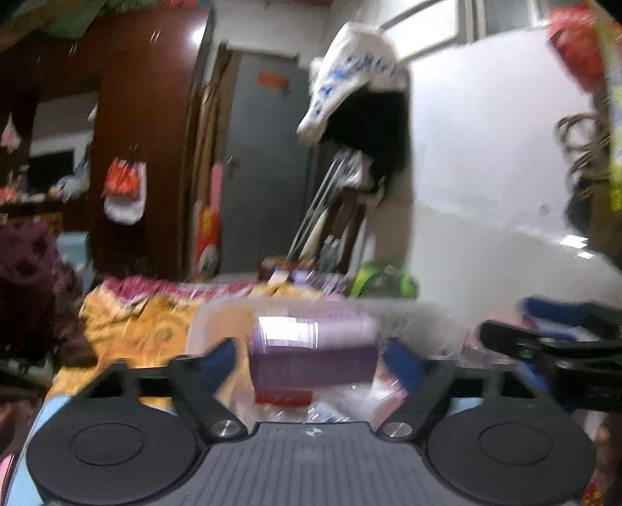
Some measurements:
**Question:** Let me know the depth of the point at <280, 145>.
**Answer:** approx. 234.8 centimetres

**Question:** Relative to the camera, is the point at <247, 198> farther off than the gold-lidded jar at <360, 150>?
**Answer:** not visible

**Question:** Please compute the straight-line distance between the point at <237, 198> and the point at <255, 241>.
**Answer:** approx. 42.0 centimetres

